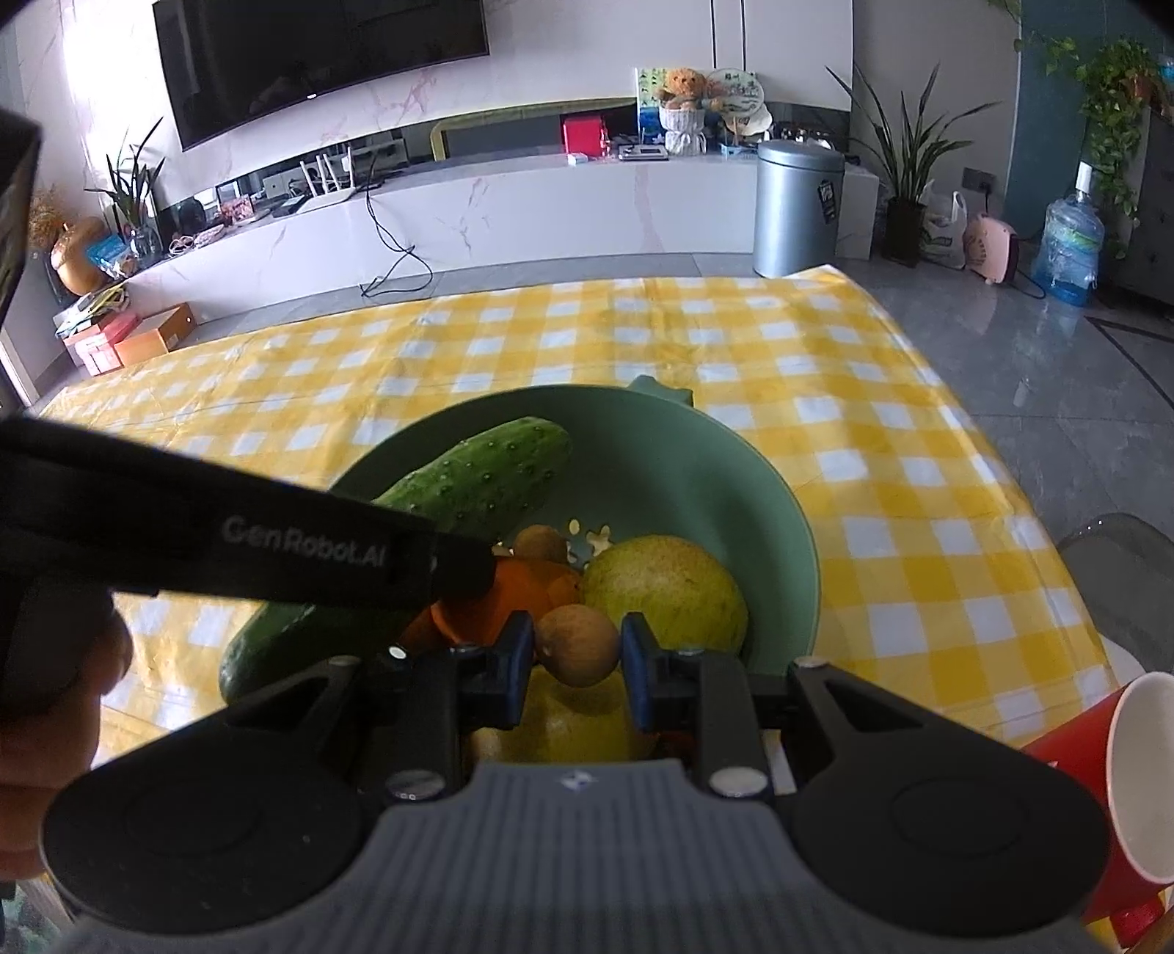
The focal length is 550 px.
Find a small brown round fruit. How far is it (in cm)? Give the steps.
Pixel: (578, 644)
Edge pixels: (575, 605), (579, 687)
Apparent size = sqrt((579 - 575)**2 + (687 - 605)**2) = 82 px
Physical size ~ 2.2 cm
Depth = focal length * physical size / apparent size = 550 * 2.2 / 82 = 14.8 cm
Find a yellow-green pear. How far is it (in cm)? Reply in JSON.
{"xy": [665, 591], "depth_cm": 19.3}
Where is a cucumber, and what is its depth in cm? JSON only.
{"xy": [485, 478], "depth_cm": 17.8}
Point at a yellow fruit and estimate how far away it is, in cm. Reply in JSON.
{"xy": [580, 723], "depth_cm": 15.6}
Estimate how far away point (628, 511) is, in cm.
27.7
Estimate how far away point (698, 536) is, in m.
0.249
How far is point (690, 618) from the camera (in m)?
0.190
